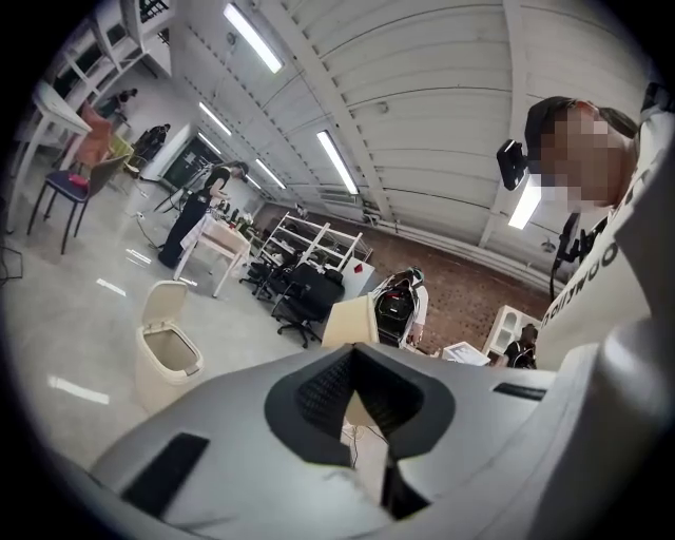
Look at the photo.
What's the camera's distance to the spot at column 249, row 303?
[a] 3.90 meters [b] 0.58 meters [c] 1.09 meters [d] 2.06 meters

[d]

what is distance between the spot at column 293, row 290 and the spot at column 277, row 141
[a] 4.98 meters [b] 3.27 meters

[b]

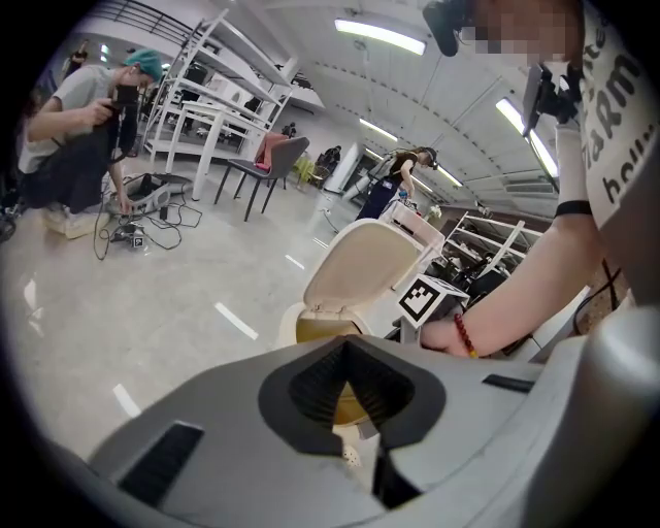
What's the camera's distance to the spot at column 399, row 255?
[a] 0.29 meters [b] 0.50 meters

[a]

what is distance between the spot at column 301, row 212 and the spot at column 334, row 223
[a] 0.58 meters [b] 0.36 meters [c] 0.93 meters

[a]

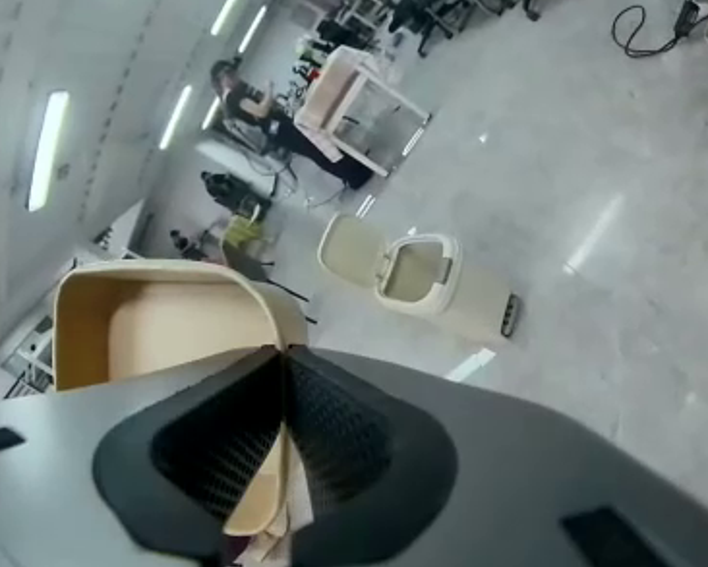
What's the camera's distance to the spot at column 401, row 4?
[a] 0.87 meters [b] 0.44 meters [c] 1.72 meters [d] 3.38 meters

[c]

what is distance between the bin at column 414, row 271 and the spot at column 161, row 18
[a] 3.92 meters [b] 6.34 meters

[a]

